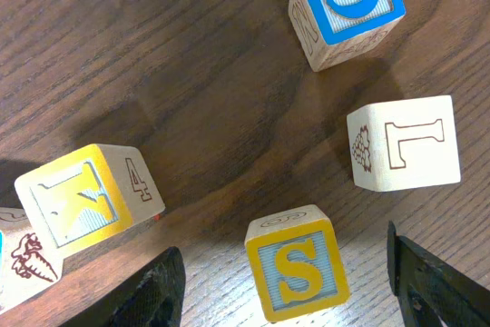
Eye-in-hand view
(1) Going sideways from the left border of the picture to the block @ [289, 240], would the path cross the cube @ [88, 194]'s horizontal position?
(a) no
(b) yes
Solution: (b)
(2) If things can only be pushed rightward in the camera's view, which of the block @ [289, 240] or the cube @ [88, 194] should be pushed to widen the gap between them?
(a) the block
(b) the cube
Solution: (a)
